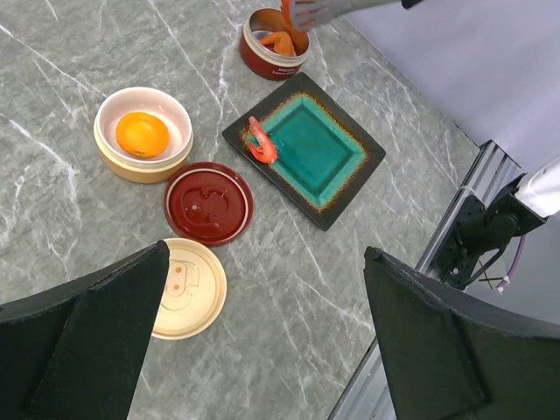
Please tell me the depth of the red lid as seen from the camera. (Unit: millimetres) 465 millimetres
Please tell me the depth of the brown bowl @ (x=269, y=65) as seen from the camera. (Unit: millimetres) 555 millimetres
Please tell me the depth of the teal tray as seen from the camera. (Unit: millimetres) 562 millimetres
